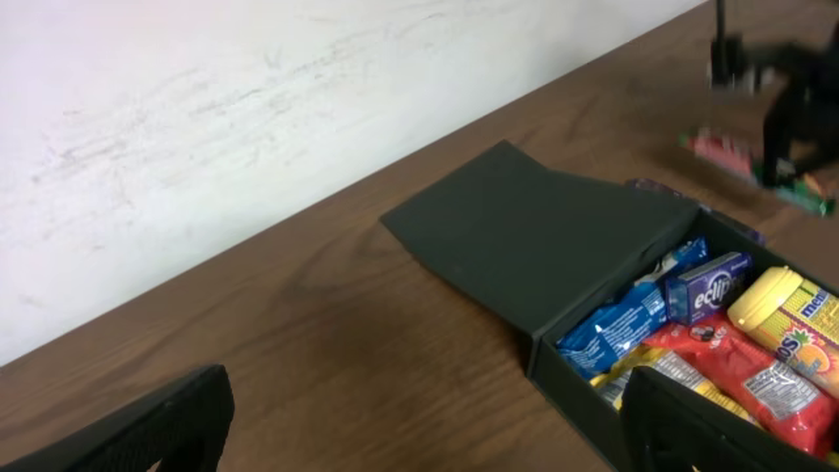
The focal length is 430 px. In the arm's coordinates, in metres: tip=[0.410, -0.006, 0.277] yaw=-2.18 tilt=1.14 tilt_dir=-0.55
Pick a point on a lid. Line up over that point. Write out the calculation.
Lid: at (770, 290)
Going straight down, the gripper lands: below the picture
Offset right in the picture: about 0.235 m
Offset up in the picture: about 0.132 m
Picture right, in the arm's axes = (cos(yaw), sin(yaw)) = (cos(-2.18), sin(-2.18)) = (-0.572, -0.820)
Picture up, in the arm's axes = (-sin(yaw), cos(yaw)) = (0.820, -0.572)
Move = offset right * picture right + offset up * picture up = 0.235 * (-0.572, -0.820) + 0.132 * (0.820, -0.572) = (-0.026, -0.268) m
Goal = tip + move = (0.410, -0.006) + (-0.026, -0.268) = (0.384, -0.274) m
Length of the move = sqrt((-0.026)^2 + (-0.268)^2) = 0.269 m
Already lined up (within 0.02 m)? 0.269 >= 0.02, so no
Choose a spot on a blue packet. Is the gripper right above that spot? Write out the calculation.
Blue packet: at (624, 321)
Going straight down, the gripper lands: below the picture
Offset right in the picture: about 0.140 m
Offset up in the picture: about 0.130 m
Picture right, in the arm's axes = (cos(yaw), sin(yaw)) = (cos(-2.18), sin(-2.18)) = (-0.572, -0.820)
Picture up, in the arm's axes = (-sin(yaw), cos(yaw)) = (0.820, -0.572)
Move = offset right * picture right + offset up * picture up = 0.140 * (-0.572, -0.820) + 0.130 * (0.820, -0.572) = (0.027, -0.189) m
Goal = tip + move = (0.410, -0.006) + (0.027, -0.189) = (0.437, -0.195) m
Length of the move = sqrt(0.027^2 + (-0.189)^2) = 0.191 m
Lined up (within 0.02 m)? 0.191 >= 0.02, so no
